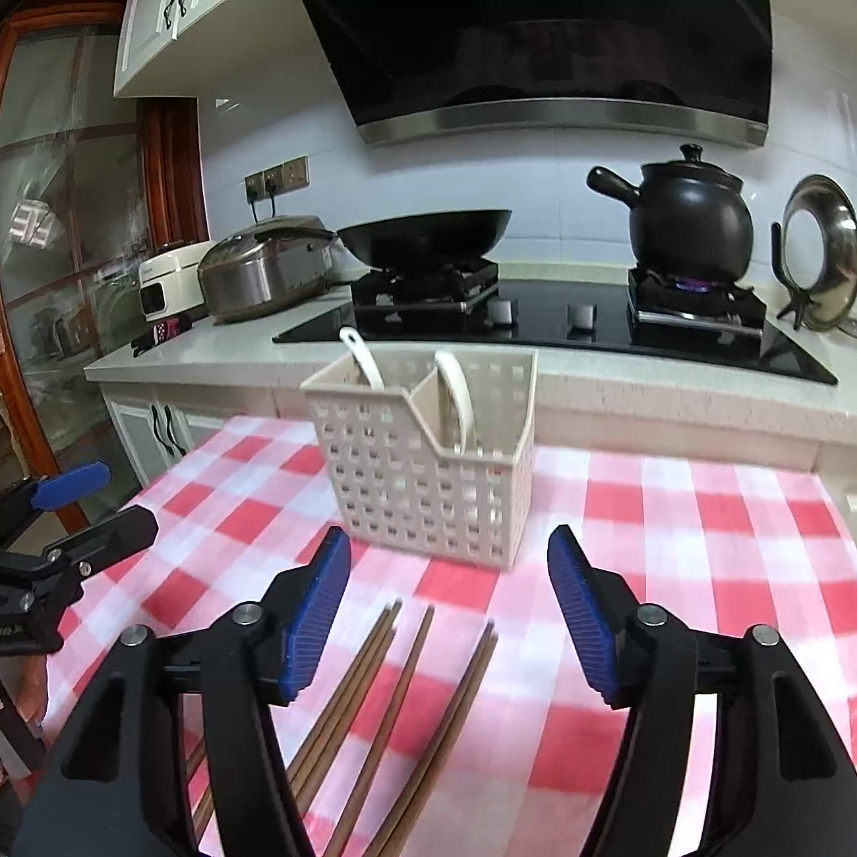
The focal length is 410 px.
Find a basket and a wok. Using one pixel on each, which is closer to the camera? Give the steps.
Basket: at (406, 486), depth ≈ 28.0 cm
Wok: at (420, 242), depth ≈ 57.2 cm
Depths: 28.0 < 57.2
Closer: basket
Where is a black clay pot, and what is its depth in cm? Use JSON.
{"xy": [688, 224], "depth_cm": 44.0}
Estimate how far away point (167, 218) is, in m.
1.022
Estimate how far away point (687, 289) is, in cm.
49.0
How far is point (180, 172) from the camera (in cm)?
97.5
